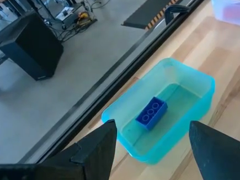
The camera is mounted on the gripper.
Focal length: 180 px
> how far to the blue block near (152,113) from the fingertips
240 mm
